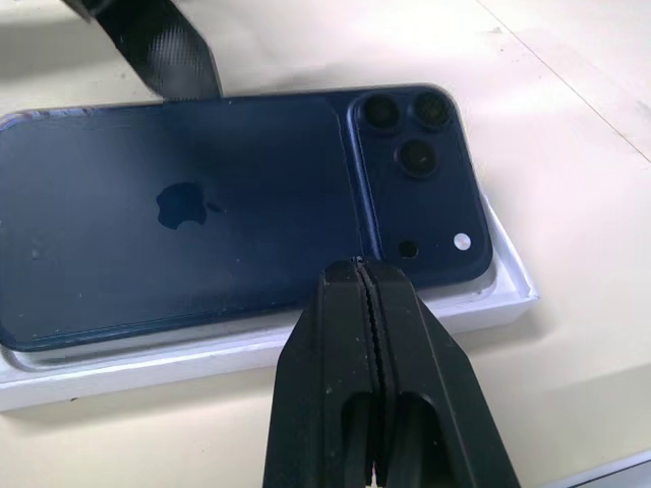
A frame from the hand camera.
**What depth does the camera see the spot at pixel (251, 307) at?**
The spot at pixel (251, 307) sits about 11.6 cm away.

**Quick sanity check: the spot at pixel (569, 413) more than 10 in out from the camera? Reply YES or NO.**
NO.

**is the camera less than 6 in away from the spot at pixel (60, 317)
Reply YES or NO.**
YES.

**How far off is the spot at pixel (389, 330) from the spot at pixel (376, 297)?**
roughly 0.9 cm

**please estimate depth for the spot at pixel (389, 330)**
It's 6.5 cm away.

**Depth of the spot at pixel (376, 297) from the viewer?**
Roughly 7.3 cm.

